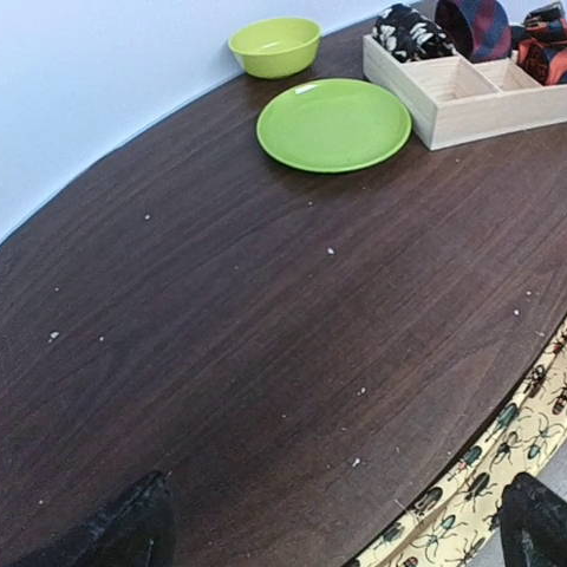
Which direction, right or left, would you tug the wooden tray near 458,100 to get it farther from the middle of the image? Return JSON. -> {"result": "right"}
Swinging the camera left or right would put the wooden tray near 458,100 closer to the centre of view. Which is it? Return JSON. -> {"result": "right"}
